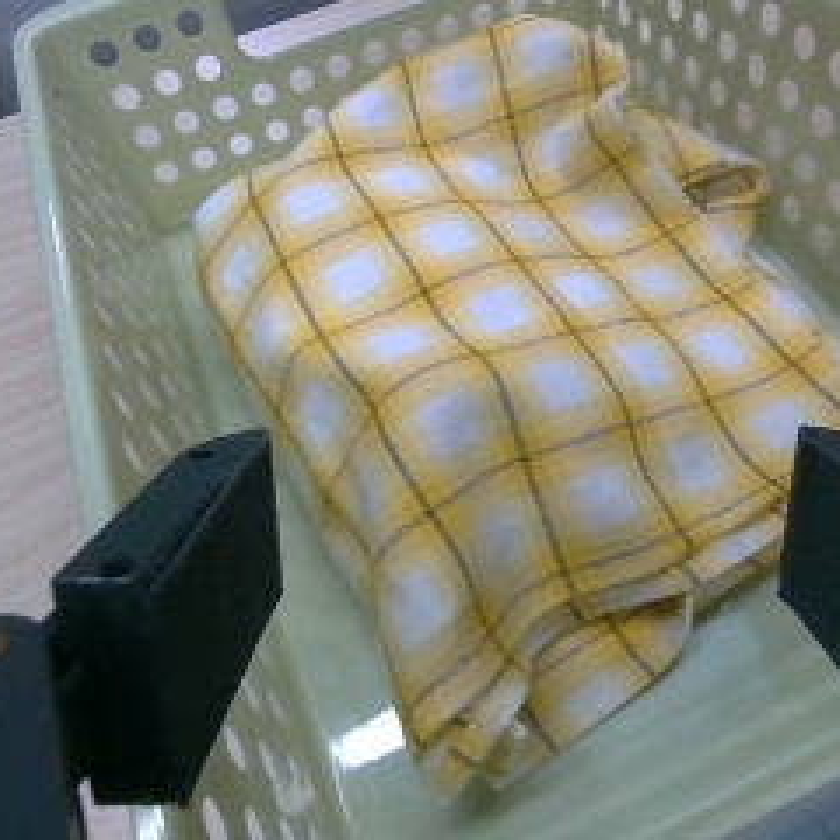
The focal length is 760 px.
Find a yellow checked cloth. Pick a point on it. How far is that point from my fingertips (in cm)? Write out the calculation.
Where the fingertips would meet: at (537, 471), depth ≈ 11.4 cm
Yellow checked cloth: at (537, 376), depth ≈ 18.2 cm
Ahead = object depth - fingertip depth = 18.2 - 11.4 = 6.8 cm
Right of the fingertips ≈ 0.6 cm
Down from the fingertips ≈ -1.8 cm
Distance = √(ahead² + right² + down²) = √(6.8² + 0.6² + (-1.8)²) = 7.1 cm
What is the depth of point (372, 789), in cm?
17.9
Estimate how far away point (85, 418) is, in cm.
14.7
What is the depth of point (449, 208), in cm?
22.0
